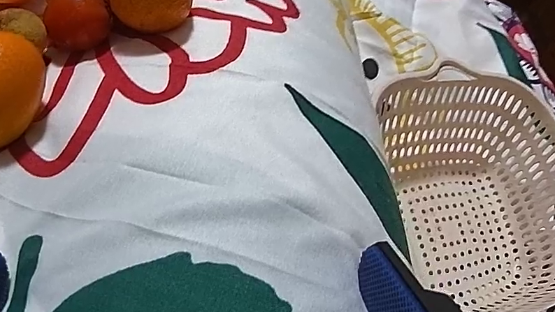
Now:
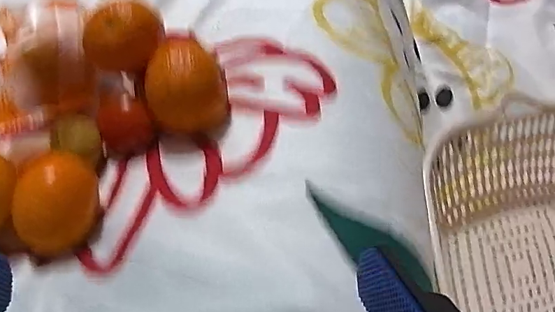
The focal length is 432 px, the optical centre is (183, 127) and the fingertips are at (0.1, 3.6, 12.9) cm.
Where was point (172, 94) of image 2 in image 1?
out of view
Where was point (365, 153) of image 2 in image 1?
[332, 70]
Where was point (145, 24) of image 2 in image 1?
out of view
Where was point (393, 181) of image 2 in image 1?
[358, 103]
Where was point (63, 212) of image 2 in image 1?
[9, 93]
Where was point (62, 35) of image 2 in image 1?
out of view
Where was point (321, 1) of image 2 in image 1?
out of view
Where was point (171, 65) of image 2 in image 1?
out of view
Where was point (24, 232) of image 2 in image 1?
out of view
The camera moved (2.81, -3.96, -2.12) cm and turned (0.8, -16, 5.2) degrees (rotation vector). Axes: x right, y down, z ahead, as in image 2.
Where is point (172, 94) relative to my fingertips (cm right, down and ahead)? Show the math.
In image 1: out of view, so can't triangulate
Depth by eye ~ 18.5 cm
Right of the camera = (x - centre x) * depth / focal length = (172 - 183) * 18.5 / 432 = -0.5 cm
Down from the camera = (y - centre y) * depth / focal length = (94 - 127) * 18.5 / 432 = -1.4 cm
From the fingertips = (right, down, depth) - fingertips = (-0.5, -1.4, 18.5) - (0.1, 3.6, 12.9) = (-0.6, -5.0, 5.6) cm
Between the fingers? no
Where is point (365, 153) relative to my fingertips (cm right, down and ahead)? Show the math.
In image 1: (332, 70)
Lens distortion: large, but it has little effect on this depth
Corrected for the turn = (332, 70) rotated by (-0.8, 16, -5.2) degrees = (478, 47)
Parallax in x = 478 - 365 = 113 px
Pixels from centre = 478 - 183 = 295 px
Depth = (focal length * move right - pixels from centre * move ahead) / parallax = (432 * 2.81 - 295 * (-2.12)) / 113 = (1213.92 - (-625.4)) / 113 = 1839.32 / 113 = 16.3 cm
Right of the camera ~ 7.4 cm
Down from the camera ~ 1.0 cm
From the fingertips = (right, down, depth) - fingertips = (7.4, 1.0, 16.3) - (0.1, 3.6, 12.9) = (7.3, -2.6, 3.4) cm
Between the fingers? no
